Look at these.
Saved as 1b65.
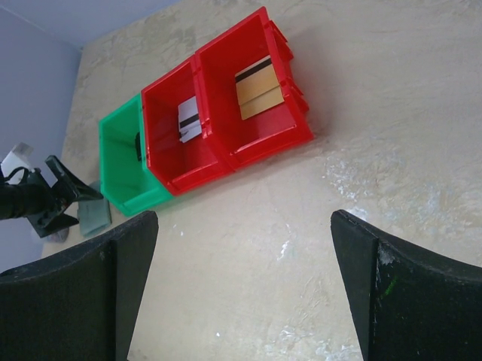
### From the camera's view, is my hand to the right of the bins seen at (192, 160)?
yes

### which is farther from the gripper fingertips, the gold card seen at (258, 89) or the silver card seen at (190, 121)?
the silver card

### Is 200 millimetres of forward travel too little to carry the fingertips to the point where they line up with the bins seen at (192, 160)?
yes

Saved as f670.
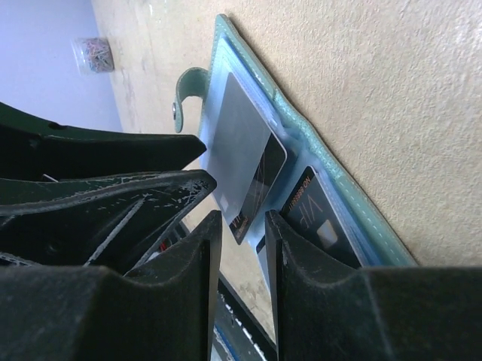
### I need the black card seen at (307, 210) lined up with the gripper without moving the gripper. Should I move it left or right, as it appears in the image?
left

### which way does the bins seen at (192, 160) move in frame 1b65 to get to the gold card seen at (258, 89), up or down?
up

